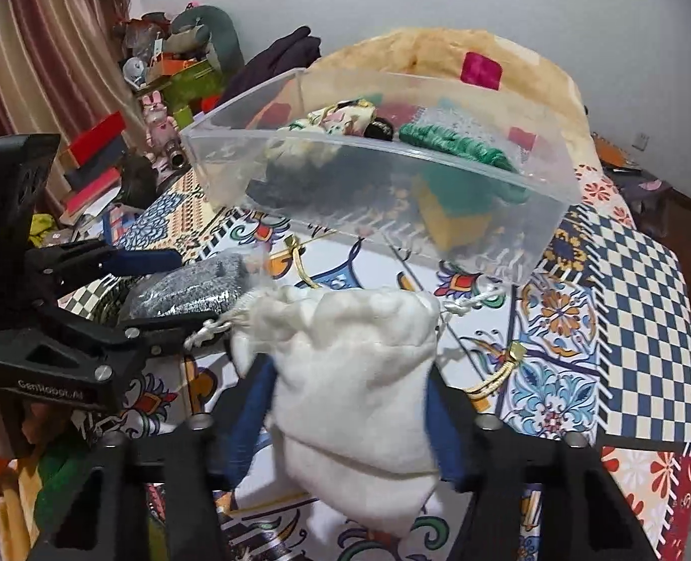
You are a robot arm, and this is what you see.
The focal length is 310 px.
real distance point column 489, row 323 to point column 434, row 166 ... 8.9cm.
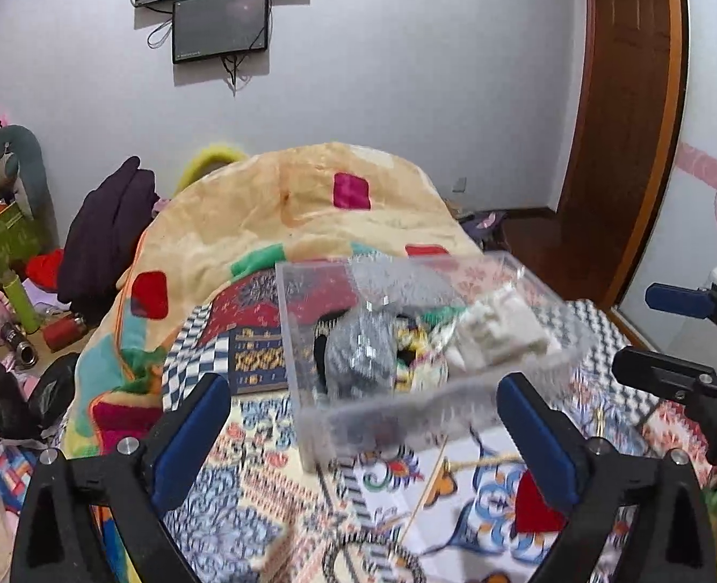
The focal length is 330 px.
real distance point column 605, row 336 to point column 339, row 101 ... 139.0cm.
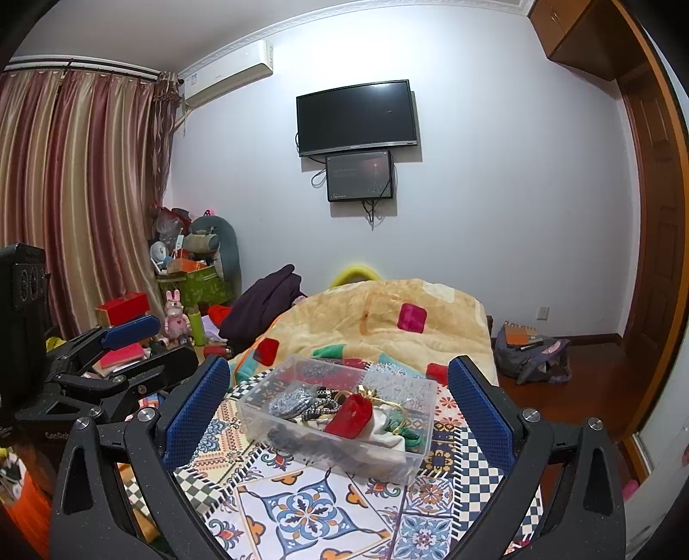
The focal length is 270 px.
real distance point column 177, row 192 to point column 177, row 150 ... 40.0cm.
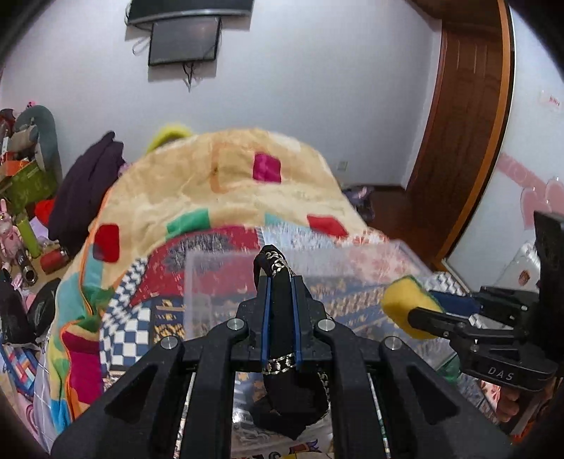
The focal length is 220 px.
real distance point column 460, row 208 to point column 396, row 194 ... 76.6cm.
